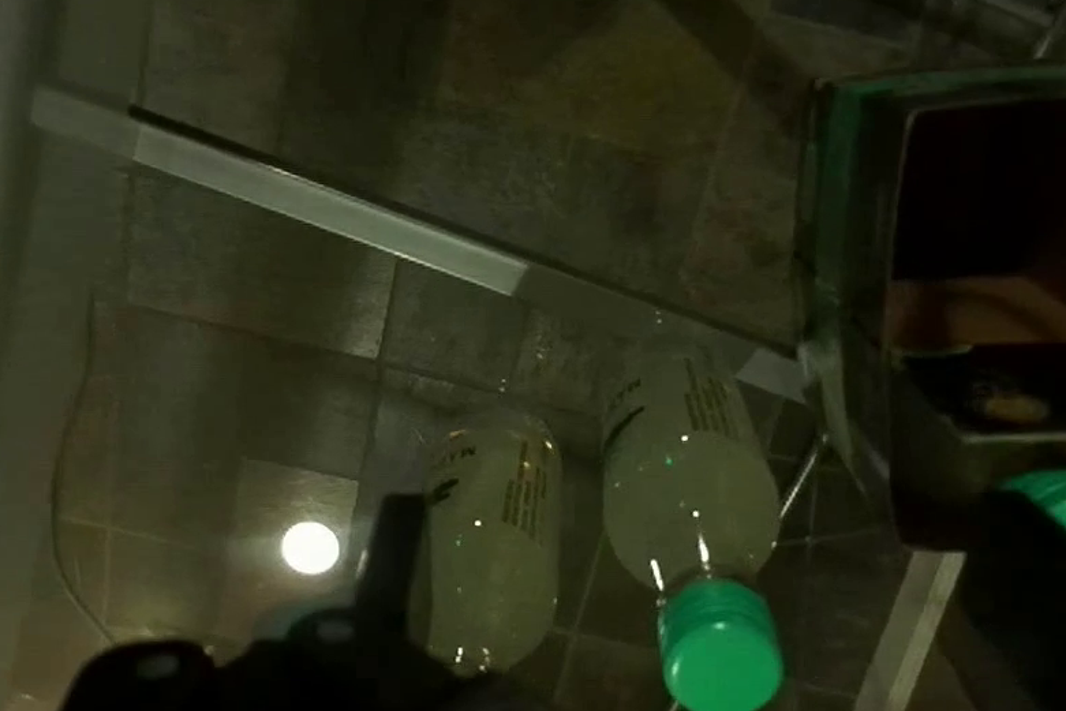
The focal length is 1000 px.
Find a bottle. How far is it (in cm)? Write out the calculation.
Location: (688, 505)
Opposite edges: (605, 530), (778, 528)
Size in pixels = sqrt((778 - 605)**2 + (530 - 528)**2) = 173 px
Real size ~ 4.6 cm
Depth = focal length * real size / size in pixels = 1000 * 4.6 / 173 = 26.6 cm
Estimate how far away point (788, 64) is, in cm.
103.9
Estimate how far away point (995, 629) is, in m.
0.15
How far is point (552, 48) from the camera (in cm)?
104.6
